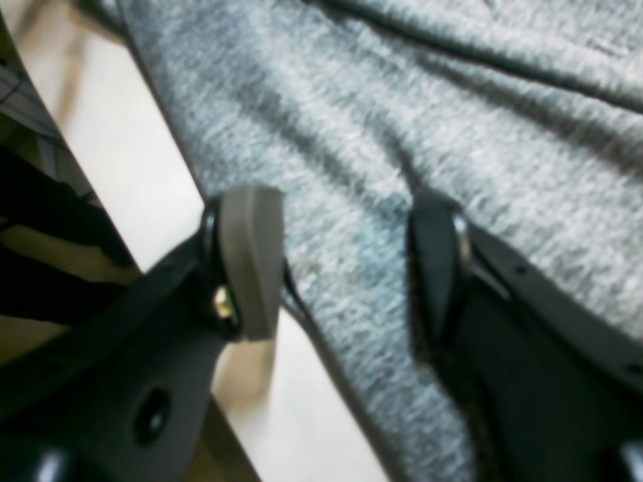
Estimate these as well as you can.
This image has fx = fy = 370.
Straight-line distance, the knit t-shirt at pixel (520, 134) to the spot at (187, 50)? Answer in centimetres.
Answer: 15.3 cm.
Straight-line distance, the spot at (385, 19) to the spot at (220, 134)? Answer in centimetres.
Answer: 8.2 cm.
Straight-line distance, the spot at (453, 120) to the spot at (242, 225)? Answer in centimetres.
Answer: 9.0 cm.
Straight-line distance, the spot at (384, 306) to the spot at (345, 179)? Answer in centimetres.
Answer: 4.8 cm.
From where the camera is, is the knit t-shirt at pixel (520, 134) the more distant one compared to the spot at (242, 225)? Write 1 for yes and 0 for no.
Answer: 1
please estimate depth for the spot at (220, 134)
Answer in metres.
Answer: 0.159 m.
